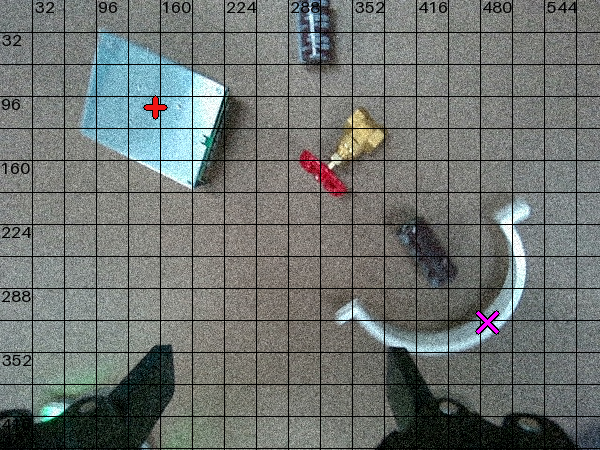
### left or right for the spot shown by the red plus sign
Left

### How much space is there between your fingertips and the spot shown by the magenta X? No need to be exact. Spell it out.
Twenty-five centimetres

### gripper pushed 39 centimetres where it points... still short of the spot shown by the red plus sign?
No

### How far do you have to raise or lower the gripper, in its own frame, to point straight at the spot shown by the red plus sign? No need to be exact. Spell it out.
Sixteen centimetres up

